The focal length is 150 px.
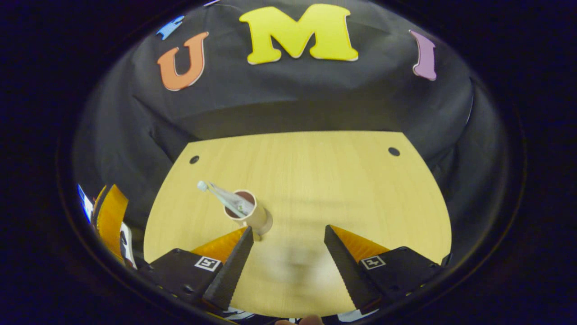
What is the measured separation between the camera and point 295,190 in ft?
1.28

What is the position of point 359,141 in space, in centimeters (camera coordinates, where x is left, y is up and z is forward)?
(-26.6, 10.5, 49.9)

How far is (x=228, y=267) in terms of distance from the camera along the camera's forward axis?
0.07m

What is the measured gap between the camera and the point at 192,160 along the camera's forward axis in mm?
513

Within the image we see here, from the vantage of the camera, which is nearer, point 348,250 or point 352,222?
point 348,250

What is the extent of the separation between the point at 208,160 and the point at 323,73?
0.53 metres

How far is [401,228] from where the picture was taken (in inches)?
10.19

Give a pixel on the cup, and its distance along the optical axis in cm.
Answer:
(253, 215), 25.8 cm

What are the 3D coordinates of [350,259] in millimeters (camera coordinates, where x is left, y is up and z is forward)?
(-44, -76, 76)

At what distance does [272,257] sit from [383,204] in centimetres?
32.0

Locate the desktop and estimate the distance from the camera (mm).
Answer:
[342, 180], 394 mm

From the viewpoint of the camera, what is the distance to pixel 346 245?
97 mm

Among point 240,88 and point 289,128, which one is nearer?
point 240,88

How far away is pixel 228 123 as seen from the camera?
502 millimetres

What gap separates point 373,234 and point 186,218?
0.52 metres

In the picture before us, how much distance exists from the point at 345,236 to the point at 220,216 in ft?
1.14

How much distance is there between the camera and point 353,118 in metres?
0.46

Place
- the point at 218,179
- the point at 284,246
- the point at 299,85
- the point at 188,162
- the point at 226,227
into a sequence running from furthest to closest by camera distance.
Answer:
1. the point at 188,162
2. the point at 218,179
3. the point at 299,85
4. the point at 226,227
5. the point at 284,246

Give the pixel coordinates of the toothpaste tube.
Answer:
[223, 194]

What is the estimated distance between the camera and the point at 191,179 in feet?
1.46
